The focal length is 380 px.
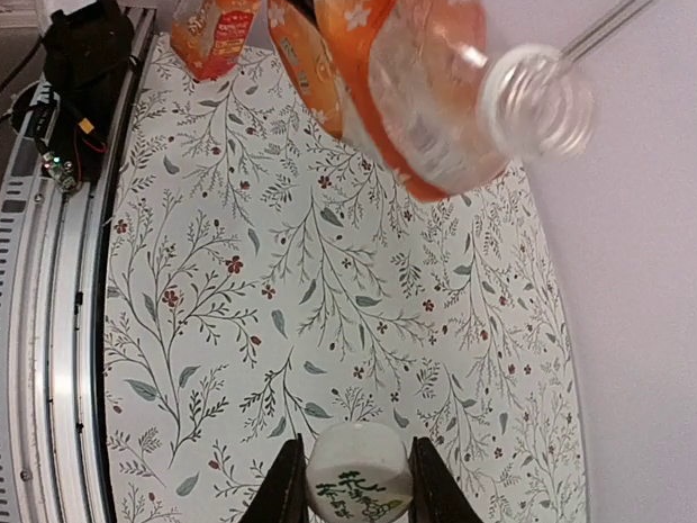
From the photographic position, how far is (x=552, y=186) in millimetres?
679

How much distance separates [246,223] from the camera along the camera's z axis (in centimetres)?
41.2

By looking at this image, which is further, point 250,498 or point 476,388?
point 476,388

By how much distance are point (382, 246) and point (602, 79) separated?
0.55 metres

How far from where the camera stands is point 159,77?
0.42 meters

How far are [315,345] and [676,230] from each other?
1.892ft

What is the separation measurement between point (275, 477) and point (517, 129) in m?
0.10

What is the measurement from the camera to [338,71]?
115 millimetres

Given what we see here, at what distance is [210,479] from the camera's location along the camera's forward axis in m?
0.30

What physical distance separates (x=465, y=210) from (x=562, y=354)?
311 millimetres

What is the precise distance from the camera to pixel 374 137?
0.13 metres

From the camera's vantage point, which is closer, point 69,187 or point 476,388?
point 69,187

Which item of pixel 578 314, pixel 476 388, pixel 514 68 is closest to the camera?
pixel 514 68

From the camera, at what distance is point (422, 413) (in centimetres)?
42.9

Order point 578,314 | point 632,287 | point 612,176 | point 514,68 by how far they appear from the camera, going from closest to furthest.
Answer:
1. point 514,68
2. point 632,287
3. point 612,176
4. point 578,314

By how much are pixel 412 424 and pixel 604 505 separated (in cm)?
48.9

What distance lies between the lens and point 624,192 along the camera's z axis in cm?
53.9

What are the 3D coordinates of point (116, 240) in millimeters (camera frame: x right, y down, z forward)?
(-235, -21, 339)

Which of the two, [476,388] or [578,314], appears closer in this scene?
[476,388]

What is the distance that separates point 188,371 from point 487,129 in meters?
0.34

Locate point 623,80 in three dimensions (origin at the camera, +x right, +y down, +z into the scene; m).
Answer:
(0.501, -0.330, 0.519)

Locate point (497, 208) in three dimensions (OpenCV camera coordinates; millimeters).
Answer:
(259, -92, 629)

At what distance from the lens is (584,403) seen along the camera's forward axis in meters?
0.58
